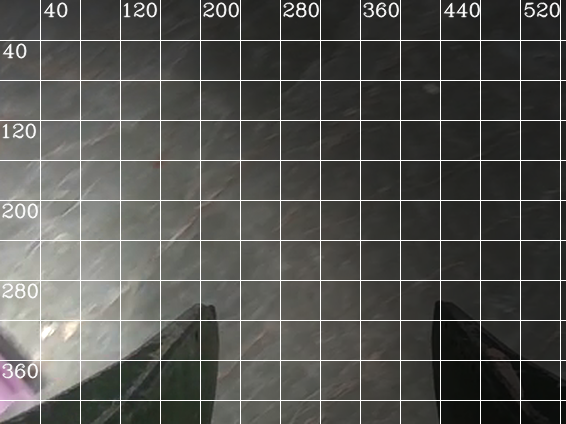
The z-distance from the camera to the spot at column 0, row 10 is 21.6 centimetres.
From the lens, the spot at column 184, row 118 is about 22.9 centimetres away.
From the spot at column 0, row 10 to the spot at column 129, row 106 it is 5.0 centimetres.
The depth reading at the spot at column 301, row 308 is 23.7 centimetres.
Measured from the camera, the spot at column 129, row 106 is 22.4 centimetres away.
